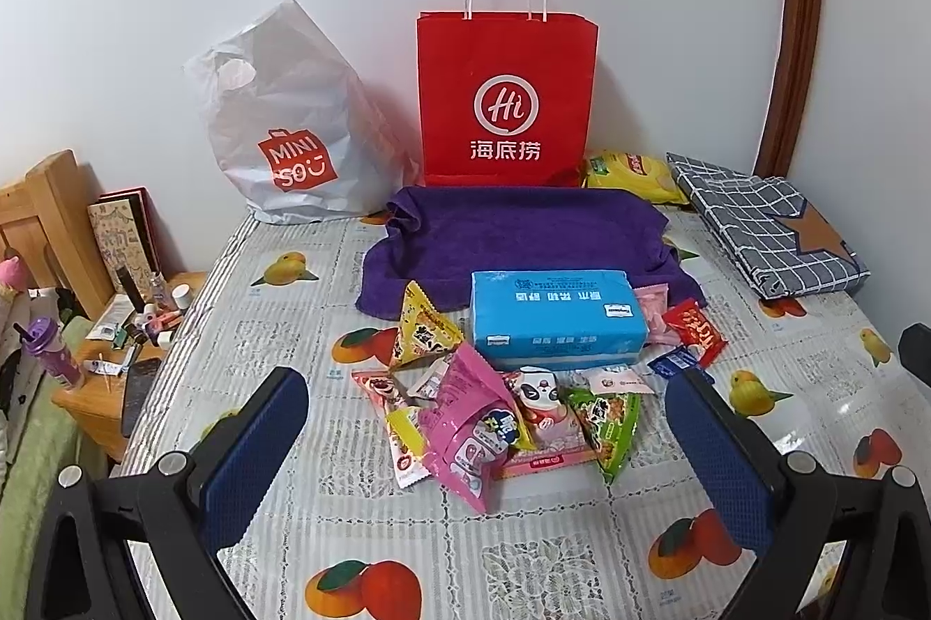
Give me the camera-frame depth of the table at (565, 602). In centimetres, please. 21.3
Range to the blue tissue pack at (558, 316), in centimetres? 36.5
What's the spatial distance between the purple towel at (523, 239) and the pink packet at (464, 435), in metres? 0.325
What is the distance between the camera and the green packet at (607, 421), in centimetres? 29.2
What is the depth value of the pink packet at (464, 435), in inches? 10.6
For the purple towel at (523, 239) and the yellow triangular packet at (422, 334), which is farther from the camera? purple towel
